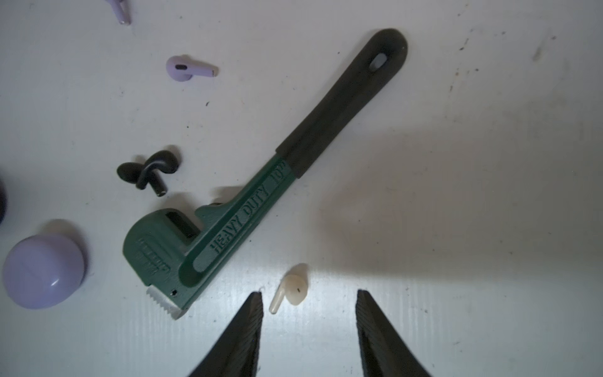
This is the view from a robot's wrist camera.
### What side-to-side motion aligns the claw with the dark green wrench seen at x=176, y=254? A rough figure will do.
About 0.08 m left.

